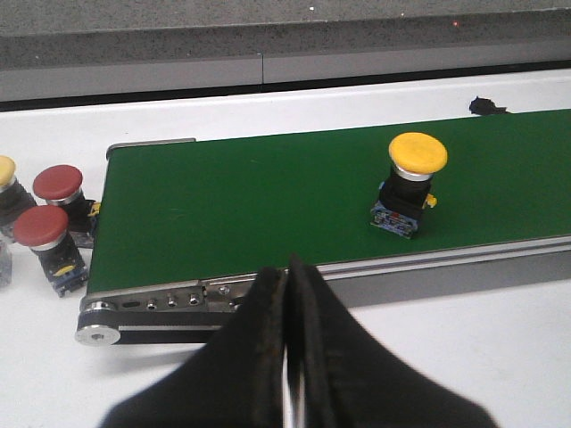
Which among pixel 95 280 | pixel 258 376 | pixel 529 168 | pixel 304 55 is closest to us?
pixel 258 376

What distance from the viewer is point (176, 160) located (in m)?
0.39

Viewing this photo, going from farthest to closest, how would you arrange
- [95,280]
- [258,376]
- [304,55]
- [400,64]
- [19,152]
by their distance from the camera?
1. [400,64]
2. [304,55]
3. [19,152]
4. [95,280]
5. [258,376]

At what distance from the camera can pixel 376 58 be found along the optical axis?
1.883 feet

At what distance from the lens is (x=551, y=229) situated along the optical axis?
342 mm

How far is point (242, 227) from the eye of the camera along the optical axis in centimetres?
33.9

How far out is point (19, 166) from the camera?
0.47m

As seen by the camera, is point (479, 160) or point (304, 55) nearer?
point (479, 160)

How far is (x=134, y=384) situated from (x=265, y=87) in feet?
1.28

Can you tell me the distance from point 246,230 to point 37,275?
7.74 inches

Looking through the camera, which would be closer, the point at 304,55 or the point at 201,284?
the point at 201,284

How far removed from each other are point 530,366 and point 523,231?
0.339ft

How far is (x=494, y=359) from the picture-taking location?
1.120 ft

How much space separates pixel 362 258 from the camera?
32.1cm

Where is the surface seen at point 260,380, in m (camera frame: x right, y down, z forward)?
(-0.004, 0.028, 0.066)

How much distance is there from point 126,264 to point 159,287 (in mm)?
33

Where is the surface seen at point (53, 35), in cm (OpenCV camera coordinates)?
(-25.2, -17.3, 47.9)

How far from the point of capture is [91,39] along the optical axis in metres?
0.49

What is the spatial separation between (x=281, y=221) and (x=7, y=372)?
0.23 meters

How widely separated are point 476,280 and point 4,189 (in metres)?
0.41

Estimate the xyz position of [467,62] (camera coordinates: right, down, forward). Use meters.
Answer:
(0.249, -0.181, 0.605)

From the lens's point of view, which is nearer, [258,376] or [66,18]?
[258,376]

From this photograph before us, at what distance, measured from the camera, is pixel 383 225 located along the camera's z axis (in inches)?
13.21
